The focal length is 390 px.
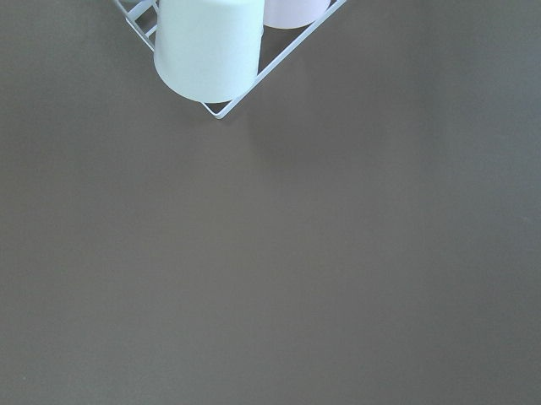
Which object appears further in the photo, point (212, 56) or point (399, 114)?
point (399, 114)

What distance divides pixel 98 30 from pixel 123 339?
0.301 m

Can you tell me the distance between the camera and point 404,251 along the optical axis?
14.30 inches

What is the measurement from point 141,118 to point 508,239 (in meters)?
0.361

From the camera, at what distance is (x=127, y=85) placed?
381mm

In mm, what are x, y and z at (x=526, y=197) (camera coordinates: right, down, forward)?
(233, -6, 359)

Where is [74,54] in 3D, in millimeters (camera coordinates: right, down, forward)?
(-193, -148, 385)

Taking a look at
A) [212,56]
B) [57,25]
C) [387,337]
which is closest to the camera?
[212,56]

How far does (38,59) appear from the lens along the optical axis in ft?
1.270

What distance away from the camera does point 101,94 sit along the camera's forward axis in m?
0.383

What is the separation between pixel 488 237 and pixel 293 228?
178mm

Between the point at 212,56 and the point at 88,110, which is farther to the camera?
the point at 88,110

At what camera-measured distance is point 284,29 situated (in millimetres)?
373

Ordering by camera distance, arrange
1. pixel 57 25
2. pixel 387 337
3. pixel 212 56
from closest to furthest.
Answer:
pixel 212 56 < pixel 387 337 < pixel 57 25

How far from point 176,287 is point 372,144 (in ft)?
0.750

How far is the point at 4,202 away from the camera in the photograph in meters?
0.385

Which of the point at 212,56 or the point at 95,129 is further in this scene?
the point at 95,129

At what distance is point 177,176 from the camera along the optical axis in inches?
14.80

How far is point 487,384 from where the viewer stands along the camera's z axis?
0.356 meters

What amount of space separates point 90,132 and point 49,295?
16.3 cm

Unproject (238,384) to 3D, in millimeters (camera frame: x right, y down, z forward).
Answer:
(-30, 168, 367)

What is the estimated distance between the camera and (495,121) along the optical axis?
362 millimetres

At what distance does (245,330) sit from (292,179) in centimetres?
14.9
